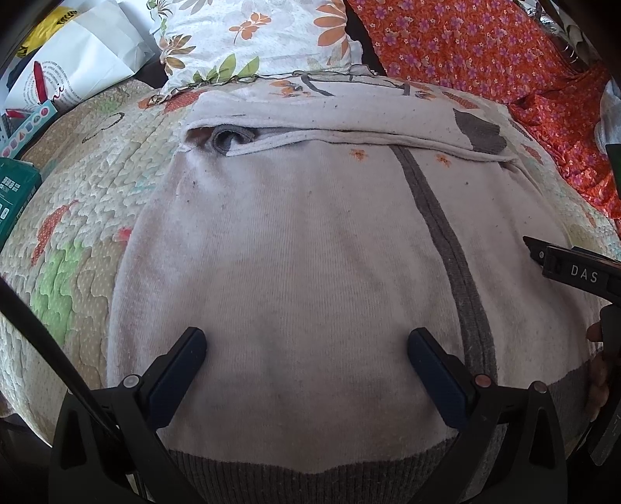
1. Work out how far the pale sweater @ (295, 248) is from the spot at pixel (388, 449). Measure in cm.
11.1 centimetres.
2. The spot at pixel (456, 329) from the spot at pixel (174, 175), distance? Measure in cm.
23.2 centimetres.
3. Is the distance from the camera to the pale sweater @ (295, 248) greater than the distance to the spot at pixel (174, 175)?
Nope.
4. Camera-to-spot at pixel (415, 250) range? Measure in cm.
12.7 centimetres.
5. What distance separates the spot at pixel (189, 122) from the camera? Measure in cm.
17.4 centimetres.
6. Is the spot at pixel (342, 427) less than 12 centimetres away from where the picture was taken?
Yep.
